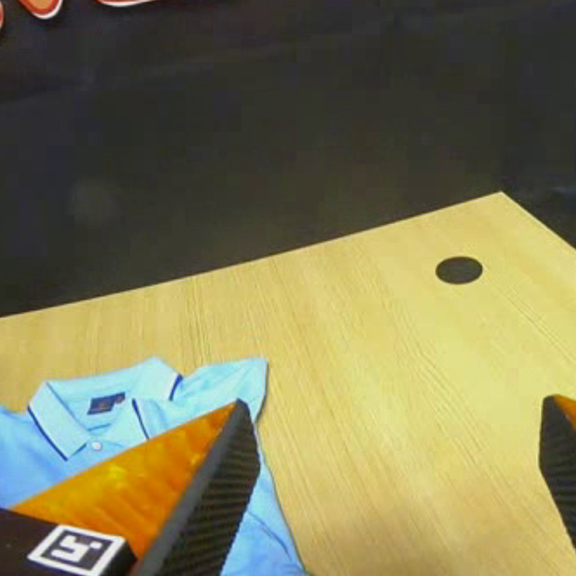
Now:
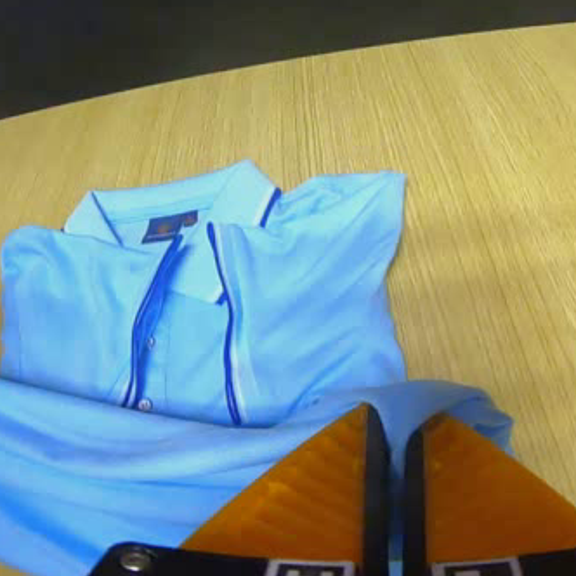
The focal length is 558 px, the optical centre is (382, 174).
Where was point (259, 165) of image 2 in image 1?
[165, 359]
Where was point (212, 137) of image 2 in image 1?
[130, 340]
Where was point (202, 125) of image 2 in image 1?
[121, 330]
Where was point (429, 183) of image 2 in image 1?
[285, 362]
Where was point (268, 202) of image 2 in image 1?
[172, 384]
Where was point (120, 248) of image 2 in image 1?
[72, 419]
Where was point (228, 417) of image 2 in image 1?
hidden
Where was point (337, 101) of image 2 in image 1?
[219, 306]
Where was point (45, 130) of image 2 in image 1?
[2, 334]
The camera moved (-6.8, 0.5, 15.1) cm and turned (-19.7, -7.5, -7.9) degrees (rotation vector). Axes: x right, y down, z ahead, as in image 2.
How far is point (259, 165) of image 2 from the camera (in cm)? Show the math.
Match in image 1: (165, 359)
Lens distortion: too large to triangulate
Depth by eye: about 40.5 cm
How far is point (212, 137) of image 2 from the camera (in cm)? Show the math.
Match in image 1: (130, 340)
Lens distortion: too large to triangulate
Depth by eye: about 43.6 cm
